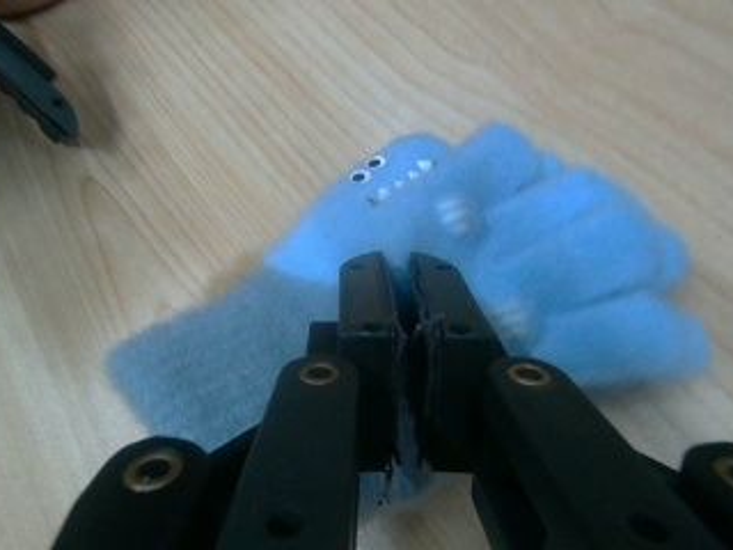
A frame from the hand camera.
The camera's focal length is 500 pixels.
Quick sanity check: point x=402, y=189 more than 70 mm out from the camera?
1) No
2) Yes
Answer:
2
how far is it point x=532, y=363 to point x=582, y=315
1) 31 mm
2) 16 mm
Answer:
1
Tell me how much more distant point x=200, y=95 is than point x=708, y=278.
1) 20 mm
2) 89 mm
3) 42 mm
4) 9 mm
Answer:
3
In terms of depth, which comes first from the camera: point x=663, y=404 or point x=532, y=363?
1) point x=532, y=363
2) point x=663, y=404
Answer:
1
Estimate the real-world distance between point x=663, y=404 and point x=708, y=278.
1) 88 mm
2) 11 mm
3) 22 mm
4) 44 mm
Answer:
4
From the camera's point of view, is point x=257, y=521 or point x=582, y=315 farther away?
1) point x=257, y=521
2) point x=582, y=315
Answer:
2
How far does point x=402, y=189 sit from point x=257, y=521?
1) 41 mm
2) 89 mm
Answer:
2
